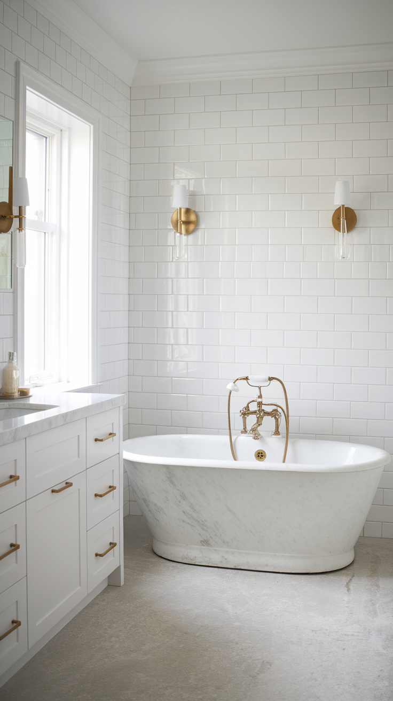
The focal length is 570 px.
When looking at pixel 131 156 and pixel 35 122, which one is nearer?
pixel 35 122

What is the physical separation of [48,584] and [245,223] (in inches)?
105

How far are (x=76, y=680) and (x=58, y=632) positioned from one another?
15.2 inches

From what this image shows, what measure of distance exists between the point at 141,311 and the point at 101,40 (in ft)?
5.82

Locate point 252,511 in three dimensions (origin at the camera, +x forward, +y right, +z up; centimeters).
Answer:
(318, 31, -89)

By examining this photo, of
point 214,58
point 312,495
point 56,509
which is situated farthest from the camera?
point 214,58

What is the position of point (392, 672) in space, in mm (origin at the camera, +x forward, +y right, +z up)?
(2312, 793, -1303)

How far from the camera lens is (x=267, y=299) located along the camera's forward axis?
4.00 metres

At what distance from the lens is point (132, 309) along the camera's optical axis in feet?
13.9

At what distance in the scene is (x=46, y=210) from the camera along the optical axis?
11.6 ft

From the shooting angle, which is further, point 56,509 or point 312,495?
point 312,495

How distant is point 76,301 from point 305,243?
1.60m

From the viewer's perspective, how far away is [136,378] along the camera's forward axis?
424 centimetres

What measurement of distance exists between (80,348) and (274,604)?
6.11ft

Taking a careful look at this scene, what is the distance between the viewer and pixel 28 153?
338cm

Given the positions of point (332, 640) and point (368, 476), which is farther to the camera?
point (368, 476)

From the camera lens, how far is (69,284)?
3.62 metres

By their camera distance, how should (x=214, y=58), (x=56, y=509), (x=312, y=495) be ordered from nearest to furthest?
1. (x=56, y=509)
2. (x=312, y=495)
3. (x=214, y=58)

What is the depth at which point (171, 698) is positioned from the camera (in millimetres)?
2156

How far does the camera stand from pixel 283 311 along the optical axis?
3.98 m

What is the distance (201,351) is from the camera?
412 centimetres

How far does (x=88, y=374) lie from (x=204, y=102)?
2086 millimetres

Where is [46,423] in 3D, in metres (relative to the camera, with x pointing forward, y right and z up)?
(2.22, -0.58, -0.28)
